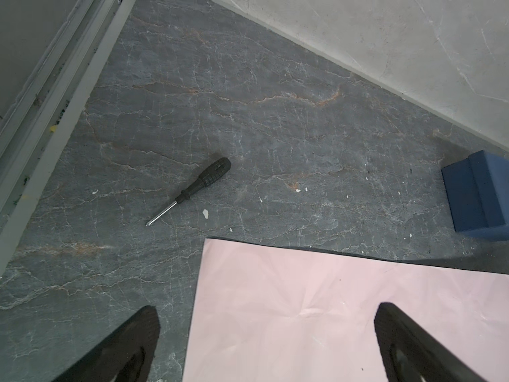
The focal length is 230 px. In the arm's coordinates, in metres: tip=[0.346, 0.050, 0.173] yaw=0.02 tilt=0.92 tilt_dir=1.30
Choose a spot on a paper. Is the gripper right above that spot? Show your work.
Paper: at (283, 342)
Where the gripper would land: (209, 305)
Offset right in the image ≈ 0.083 m
Offset up in the image ≈ -0.037 m
Image right, in the arm's axes = (cos(yaw), sin(yaw)) = (cos(0.02), sin(0.02)) = (1.000, 0.020)
Image up, in the arm's axes = (-sin(yaw), cos(yaw)) = (-0.020, 1.000)
Move = offset right × image right + offset up × image up = 0.083 × (1.000, 0.020) + (-0.037) × (-0.020, 1.000) = (0.084, -0.035) m
New position = tip + move = (0.346, 0.050) + (0.084, -0.035) = (0.430, 0.015) m
Distance to move = √(0.084² + (-0.035)²) = 0.091 m
Lined up (within 0.02 m)? 0.091 ≥ 0.02, so no
